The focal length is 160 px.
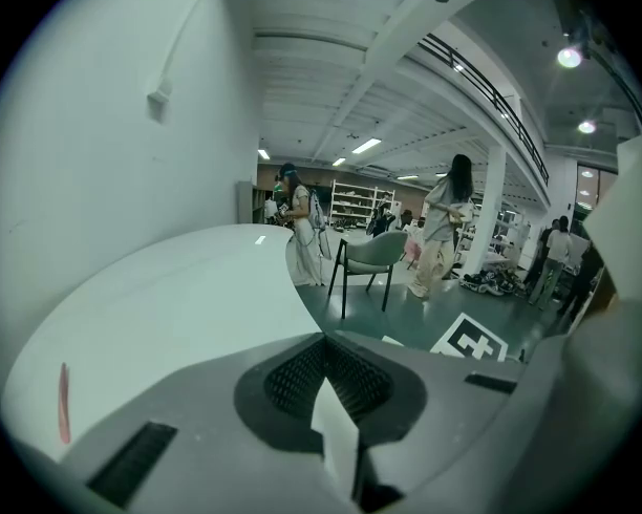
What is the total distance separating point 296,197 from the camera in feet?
5.400

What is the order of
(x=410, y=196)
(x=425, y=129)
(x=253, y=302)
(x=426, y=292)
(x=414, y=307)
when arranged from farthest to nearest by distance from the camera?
(x=410, y=196) → (x=425, y=129) → (x=426, y=292) → (x=414, y=307) → (x=253, y=302)

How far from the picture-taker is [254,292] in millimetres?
286

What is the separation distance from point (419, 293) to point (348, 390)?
211.3 centimetres

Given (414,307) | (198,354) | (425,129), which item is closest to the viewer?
(198,354)

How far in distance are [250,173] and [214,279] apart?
6.157 ft

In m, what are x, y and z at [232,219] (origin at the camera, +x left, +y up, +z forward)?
(0.797, 0.334, 1.304)

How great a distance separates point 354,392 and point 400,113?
3401mm

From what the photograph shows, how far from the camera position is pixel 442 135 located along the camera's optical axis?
220.7 cm

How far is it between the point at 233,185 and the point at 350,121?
9.113 ft

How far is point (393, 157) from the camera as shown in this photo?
3961mm

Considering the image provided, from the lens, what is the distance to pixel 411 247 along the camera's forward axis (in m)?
3.175

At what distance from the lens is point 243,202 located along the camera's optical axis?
1.351m

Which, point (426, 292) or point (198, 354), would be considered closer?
point (198, 354)

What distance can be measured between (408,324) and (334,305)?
69.6 centimetres

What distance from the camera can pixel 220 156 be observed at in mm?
905

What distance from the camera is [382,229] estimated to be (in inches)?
156.09

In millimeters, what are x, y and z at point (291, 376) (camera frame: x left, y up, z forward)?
(15, -59, 68)

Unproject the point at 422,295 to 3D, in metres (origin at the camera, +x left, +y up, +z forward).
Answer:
(-1.248, -0.478, 1.742)

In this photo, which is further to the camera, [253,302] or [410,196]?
[410,196]

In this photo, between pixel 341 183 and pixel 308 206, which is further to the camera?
pixel 341 183

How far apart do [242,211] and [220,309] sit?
1.391 m

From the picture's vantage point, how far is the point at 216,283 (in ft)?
0.948
